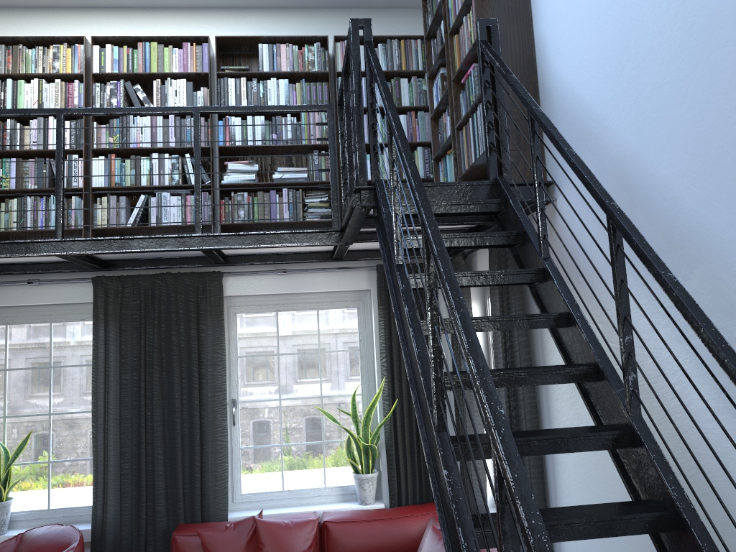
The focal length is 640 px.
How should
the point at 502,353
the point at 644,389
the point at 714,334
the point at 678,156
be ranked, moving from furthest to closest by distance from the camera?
1. the point at 502,353
2. the point at 644,389
3. the point at 678,156
4. the point at 714,334

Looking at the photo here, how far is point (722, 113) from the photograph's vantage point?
182 cm

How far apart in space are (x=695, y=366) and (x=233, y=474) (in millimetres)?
3690

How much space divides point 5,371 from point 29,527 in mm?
1132

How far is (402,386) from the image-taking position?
4.74m

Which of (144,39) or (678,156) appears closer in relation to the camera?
(678,156)

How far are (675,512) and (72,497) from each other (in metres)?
4.39

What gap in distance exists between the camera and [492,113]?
305 centimetres

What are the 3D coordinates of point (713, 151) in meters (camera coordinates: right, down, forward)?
(1.01, -0.29, 1.86)

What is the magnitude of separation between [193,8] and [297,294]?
2.44 metres

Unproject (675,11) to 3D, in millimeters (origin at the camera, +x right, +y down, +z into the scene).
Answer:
(975, -757, 2022)

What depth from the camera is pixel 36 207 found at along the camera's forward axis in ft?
14.8

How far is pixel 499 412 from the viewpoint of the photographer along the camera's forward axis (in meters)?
1.25

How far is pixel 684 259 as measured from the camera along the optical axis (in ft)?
6.64

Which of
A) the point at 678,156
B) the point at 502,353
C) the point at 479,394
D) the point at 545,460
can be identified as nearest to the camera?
the point at 479,394

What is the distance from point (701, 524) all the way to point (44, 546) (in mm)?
3984

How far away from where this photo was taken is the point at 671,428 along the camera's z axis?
2.13 metres

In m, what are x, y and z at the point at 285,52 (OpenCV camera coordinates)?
(-0.63, -1.51, 4.87)

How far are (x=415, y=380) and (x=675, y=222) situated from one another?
39.0 inches

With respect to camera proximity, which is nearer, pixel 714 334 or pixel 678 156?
pixel 714 334

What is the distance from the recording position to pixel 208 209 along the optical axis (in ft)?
15.2

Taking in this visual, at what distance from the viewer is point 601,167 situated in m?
2.54

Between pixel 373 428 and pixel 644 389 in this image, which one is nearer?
pixel 644 389
